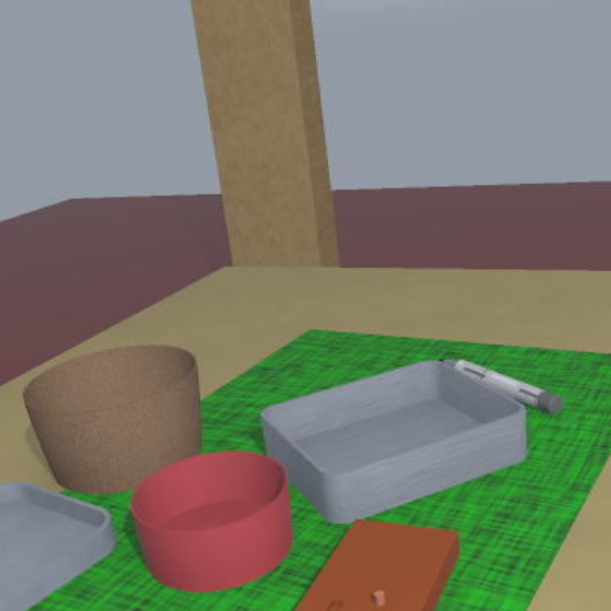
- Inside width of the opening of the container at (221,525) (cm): 10
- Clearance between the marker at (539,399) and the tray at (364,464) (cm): 4
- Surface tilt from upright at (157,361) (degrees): 5
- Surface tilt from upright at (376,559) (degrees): 90
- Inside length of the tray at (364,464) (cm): 16
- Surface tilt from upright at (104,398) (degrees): 7
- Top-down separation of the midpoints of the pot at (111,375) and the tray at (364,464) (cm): 22
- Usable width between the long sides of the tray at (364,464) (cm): 13
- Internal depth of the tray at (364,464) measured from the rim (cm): 3
